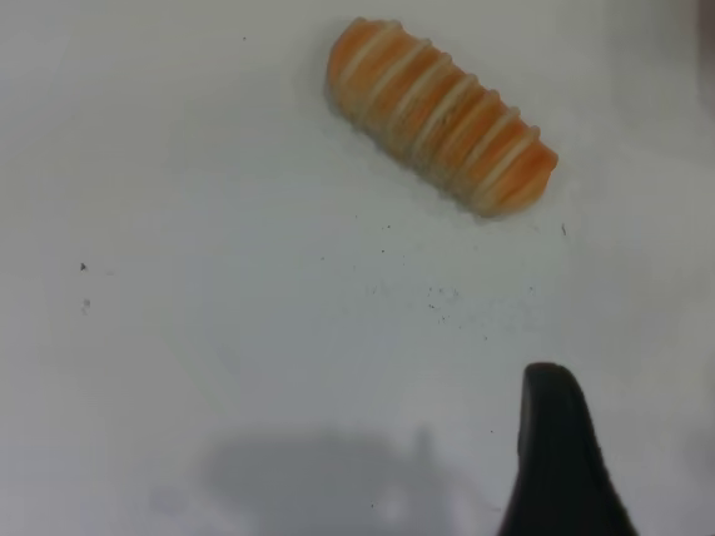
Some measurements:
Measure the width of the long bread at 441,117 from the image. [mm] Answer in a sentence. The span of the long bread at 441,117 from edge to edge is 63mm.
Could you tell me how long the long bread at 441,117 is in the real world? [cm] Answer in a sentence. Measured along its longest side, the long bread at 441,117 is about 14cm.
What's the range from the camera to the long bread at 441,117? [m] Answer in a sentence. Seen from the camera, the long bread at 441,117 lies at a depth of 0.42m.
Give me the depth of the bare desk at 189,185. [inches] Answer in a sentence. The bare desk at 189,185 is at a depth of 17in.
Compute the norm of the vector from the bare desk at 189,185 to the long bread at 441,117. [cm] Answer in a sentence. The distance of the bare desk at 189,185 from the long bread at 441,117 is about 15cm.
